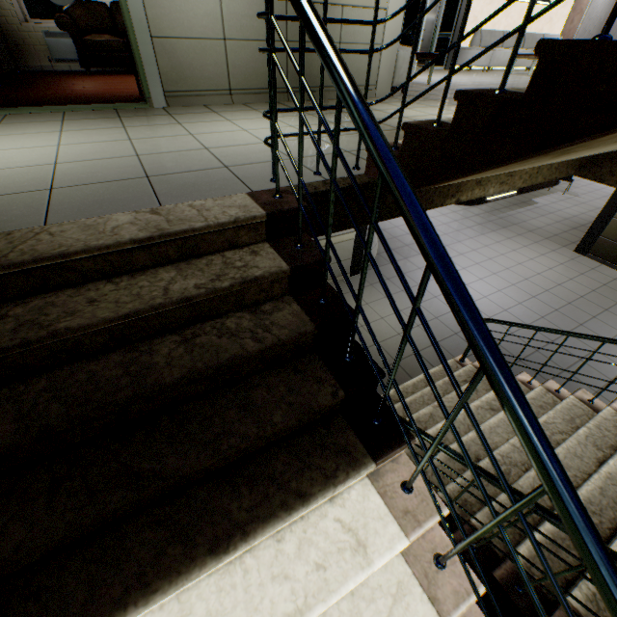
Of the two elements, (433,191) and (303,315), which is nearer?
(303,315)

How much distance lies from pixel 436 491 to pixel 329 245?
2896mm

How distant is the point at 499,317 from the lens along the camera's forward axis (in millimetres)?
6320

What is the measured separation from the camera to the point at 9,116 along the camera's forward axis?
10.2 feet

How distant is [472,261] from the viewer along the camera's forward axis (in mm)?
7926

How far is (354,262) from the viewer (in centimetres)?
704

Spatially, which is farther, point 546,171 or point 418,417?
point 418,417

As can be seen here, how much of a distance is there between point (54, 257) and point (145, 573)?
3.96 ft

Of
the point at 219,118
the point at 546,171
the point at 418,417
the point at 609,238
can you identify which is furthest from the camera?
the point at 609,238

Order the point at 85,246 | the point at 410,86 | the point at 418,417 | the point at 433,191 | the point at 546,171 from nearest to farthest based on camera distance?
1. the point at 85,246
2. the point at 433,191
3. the point at 546,171
4. the point at 418,417
5. the point at 410,86

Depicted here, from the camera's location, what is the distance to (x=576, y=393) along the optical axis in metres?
3.72

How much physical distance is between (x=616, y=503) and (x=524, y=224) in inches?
370

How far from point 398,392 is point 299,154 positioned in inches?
43.5

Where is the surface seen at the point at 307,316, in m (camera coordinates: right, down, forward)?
(-0.01, 0.04, 1.51)

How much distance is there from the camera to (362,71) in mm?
4641

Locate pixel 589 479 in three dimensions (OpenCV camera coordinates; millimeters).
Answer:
(2414, 1470, 2650)

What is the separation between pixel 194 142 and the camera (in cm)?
257

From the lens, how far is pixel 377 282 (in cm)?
710

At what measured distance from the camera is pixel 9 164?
202 centimetres

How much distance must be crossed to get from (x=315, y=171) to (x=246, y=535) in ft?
6.68

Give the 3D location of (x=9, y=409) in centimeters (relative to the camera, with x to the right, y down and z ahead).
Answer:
(-107, 36, 110)

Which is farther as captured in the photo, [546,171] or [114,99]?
[114,99]

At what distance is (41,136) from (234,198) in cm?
216
